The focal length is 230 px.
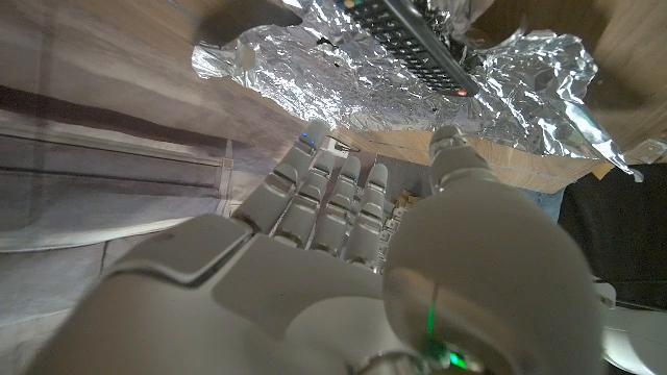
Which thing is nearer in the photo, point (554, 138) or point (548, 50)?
point (548, 50)

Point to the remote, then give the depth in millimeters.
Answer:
(416, 45), 170 millimeters

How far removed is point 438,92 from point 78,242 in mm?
643

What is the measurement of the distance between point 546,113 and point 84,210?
2.274ft

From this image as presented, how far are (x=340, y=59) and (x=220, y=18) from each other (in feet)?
0.486

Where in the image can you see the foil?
(334, 88)

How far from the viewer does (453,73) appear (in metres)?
0.194

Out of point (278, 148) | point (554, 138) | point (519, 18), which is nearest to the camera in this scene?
point (519, 18)

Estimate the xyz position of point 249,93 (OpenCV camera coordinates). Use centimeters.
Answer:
(-23.5, -25.3, 61.7)

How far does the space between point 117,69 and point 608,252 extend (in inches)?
90.19

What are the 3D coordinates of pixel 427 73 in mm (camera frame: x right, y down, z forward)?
(80, -101, 206)

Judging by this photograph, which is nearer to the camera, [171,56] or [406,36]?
[406,36]

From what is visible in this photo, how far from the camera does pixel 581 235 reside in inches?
58.12

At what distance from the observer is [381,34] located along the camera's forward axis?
17.6 centimetres

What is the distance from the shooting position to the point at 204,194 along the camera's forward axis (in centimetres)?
58.6

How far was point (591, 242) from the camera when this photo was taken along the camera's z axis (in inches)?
56.32

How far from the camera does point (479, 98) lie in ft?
0.788

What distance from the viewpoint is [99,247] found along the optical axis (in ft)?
1.524

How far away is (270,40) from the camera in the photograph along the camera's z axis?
25.1 cm
